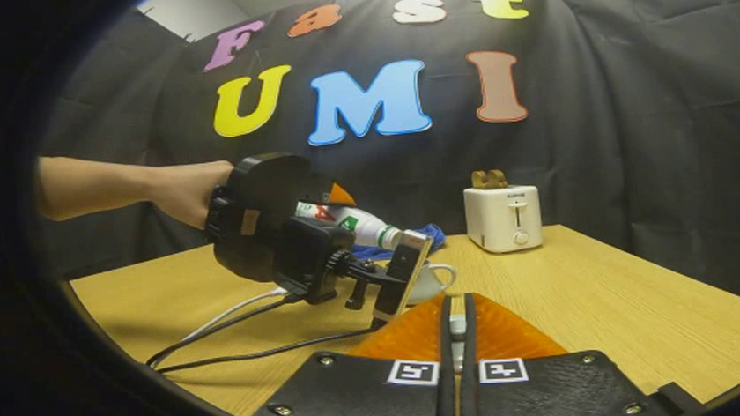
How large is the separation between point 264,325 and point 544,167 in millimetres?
774

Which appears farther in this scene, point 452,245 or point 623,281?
point 452,245

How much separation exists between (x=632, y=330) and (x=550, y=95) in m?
0.749

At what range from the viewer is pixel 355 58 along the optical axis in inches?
28.31

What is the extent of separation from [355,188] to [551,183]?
0.564 meters

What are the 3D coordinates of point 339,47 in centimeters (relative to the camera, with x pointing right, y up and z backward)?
(-14.8, 60.4, -73.0)

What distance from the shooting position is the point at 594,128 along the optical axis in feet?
1.705

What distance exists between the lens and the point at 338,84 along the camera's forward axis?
74.1 cm

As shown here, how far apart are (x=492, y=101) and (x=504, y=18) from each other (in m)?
0.409

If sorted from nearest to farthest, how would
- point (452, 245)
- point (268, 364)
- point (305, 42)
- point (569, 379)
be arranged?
point (569, 379) → point (268, 364) → point (452, 245) → point (305, 42)

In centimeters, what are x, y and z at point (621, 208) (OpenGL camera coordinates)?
(70.6, -0.1, -50.2)

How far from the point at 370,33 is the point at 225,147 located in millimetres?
673

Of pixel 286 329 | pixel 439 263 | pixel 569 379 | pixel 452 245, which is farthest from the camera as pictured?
pixel 452 245

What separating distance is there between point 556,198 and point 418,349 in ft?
2.447

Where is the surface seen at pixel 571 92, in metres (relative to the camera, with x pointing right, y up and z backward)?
(0.562, 0.405, -0.540)

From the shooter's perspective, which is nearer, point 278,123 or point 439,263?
point 439,263

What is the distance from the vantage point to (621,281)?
22.1cm

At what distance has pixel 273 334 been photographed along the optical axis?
0.277 meters

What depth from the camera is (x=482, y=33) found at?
1.983 ft

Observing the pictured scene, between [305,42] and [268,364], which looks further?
[305,42]

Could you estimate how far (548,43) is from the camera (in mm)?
545

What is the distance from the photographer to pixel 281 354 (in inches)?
9.03

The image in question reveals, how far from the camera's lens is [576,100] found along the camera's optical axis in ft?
1.758
